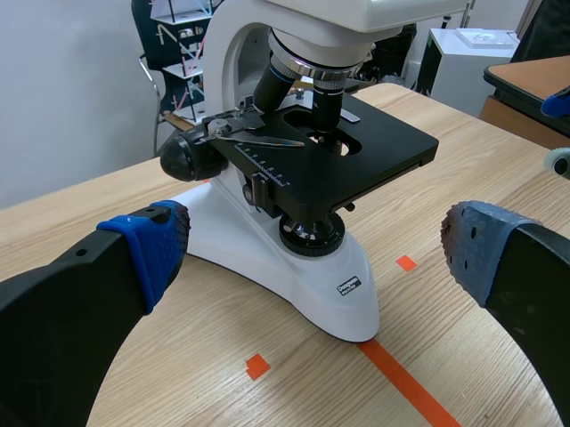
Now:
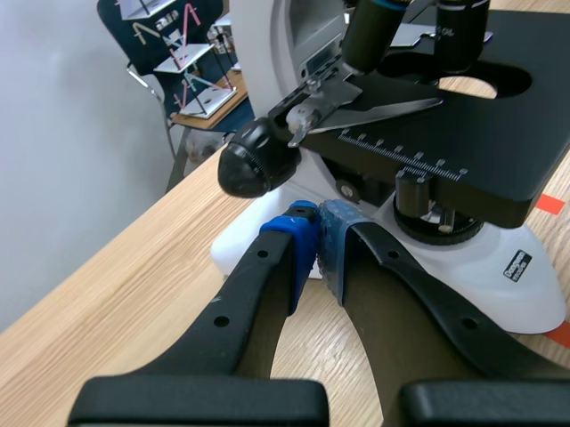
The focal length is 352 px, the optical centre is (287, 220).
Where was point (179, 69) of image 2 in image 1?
[184, 76]
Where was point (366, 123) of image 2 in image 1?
[254, 143]
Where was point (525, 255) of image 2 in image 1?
[357, 281]
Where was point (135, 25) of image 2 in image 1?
[160, 26]
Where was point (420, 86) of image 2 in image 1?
[300, 134]
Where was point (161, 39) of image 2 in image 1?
[178, 46]
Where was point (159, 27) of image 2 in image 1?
[183, 35]
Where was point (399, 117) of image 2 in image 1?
[274, 146]
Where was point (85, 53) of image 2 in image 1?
[107, 33]
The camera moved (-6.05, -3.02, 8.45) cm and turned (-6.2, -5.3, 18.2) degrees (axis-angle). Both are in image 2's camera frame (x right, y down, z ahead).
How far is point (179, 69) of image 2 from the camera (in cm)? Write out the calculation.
Same point in image 1: (184, 76)
Lens distortion: small
With the camera's turn undone = (184, 76) rotated by (6.2, 5.3, -18.2) degrees = (168, 71)
Parallax in x = 168 − 179 = -11 px
Pixels from centre = 168 − 287 = -119 px
Depth = (focal length × move right − pixels from centre × move ahead) ÷ parallax = (352 × (-6.05) − (-119) × 8.45) ÷ (-11) = (-2129.6 − (-1005.55)) ÷ (-11) = -1124.05 ÷ (-11) = 102.2 cm
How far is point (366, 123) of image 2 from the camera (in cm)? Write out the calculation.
Same point in image 1: (254, 143)
Lens distortion: small
With the camera's turn undone = (254, 143) rotated by (6.2, 5.3, -18.2) degrees = (257, 113)
Parallax in x = 257 − 366 = -109 px
Pixels from centre = 257 − 287 = -30 px
Depth = (focal length × move right − pixels from centre × move ahead) ÷ parallax = (352 × (-6.05) − (-30) × 8.45) ÷ (-109) = (-2129.6 − (-253.5)) ÷ (-109) = -1876.1 ÷ (-109) = 17.2 cm
